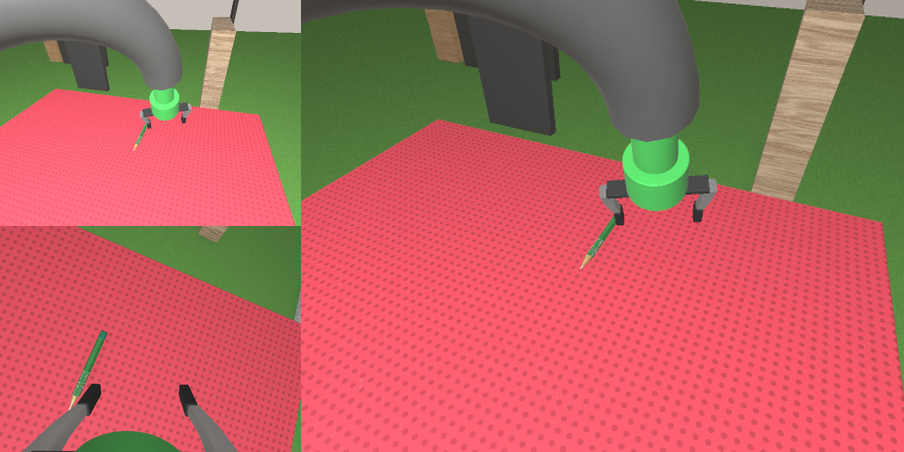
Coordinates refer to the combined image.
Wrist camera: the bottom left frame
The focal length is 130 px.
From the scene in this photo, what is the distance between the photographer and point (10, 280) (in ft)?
0.63

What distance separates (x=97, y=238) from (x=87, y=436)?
0.987 feet

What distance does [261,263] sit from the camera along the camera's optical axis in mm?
994

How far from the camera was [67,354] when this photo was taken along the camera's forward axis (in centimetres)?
19.1

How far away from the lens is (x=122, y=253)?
0.22 m

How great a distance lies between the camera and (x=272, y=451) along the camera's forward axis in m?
0.21

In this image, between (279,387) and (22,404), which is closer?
(22,404)

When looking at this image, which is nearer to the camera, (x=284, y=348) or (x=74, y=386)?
(x=74, y=386)

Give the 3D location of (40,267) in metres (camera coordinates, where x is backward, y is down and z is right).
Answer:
(-0.200, -0.109, -0.166)

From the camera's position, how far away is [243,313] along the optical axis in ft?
0.77

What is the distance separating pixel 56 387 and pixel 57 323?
91 mm

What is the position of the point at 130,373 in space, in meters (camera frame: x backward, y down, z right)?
(-0.199, 0.052, -0.030)

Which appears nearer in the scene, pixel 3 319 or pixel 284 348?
pixel 3 319

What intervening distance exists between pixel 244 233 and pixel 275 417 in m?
1.32

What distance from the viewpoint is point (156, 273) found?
222 mm

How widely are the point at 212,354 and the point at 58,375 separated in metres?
0.24

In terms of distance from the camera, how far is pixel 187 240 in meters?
0.94
